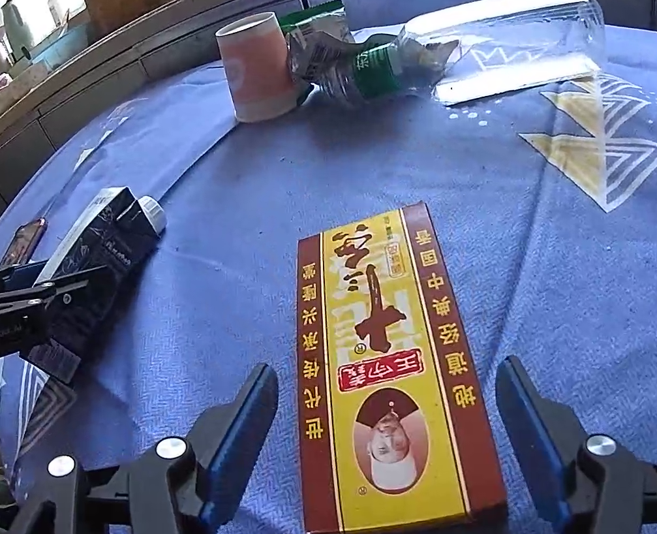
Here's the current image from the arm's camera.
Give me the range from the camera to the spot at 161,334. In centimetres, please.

20.3

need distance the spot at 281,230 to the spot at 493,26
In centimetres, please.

18.2

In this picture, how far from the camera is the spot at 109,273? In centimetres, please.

21.6

